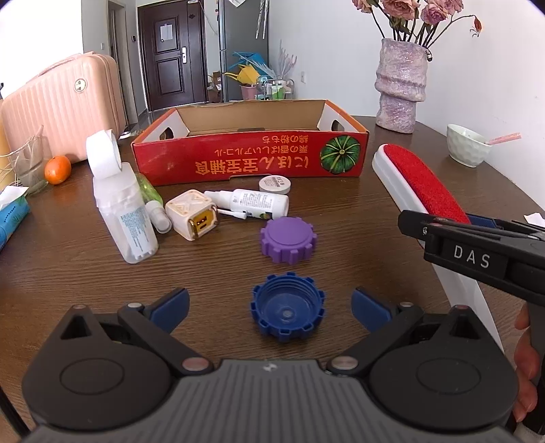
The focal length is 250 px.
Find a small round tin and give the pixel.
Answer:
(274,184)

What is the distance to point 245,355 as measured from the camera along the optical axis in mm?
163

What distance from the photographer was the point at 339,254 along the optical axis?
0.785 feet

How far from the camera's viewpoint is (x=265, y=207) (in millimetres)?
262

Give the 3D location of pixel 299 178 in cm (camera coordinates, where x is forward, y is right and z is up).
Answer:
(35.1, 4.0, 6.9)

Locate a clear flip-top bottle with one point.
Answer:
(123, 208)

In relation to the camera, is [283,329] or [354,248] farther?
[354,248]

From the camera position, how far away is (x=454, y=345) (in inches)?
2.19

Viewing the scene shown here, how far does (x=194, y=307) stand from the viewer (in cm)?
19.3

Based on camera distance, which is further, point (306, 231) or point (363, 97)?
point (363, 97)

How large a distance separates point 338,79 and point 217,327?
1.409m

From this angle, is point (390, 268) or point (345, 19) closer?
point (390, 268)

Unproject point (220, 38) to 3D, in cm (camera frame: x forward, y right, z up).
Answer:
(226.1, -57.2, 212.7)

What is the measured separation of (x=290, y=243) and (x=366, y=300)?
11.7 centimetres

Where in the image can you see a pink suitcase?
(65,106)

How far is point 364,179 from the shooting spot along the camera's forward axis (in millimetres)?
353

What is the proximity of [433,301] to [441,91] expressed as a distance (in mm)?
708

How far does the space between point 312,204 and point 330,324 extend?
157mm

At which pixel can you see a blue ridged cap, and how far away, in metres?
[287,312], 0.178 metres

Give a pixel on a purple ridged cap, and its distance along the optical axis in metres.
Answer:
(288,240), 0.229 metres

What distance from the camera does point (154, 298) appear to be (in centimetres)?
19.8

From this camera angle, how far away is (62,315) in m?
0.171

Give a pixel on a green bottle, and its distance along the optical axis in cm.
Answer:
(148, 187), 29.4 cm
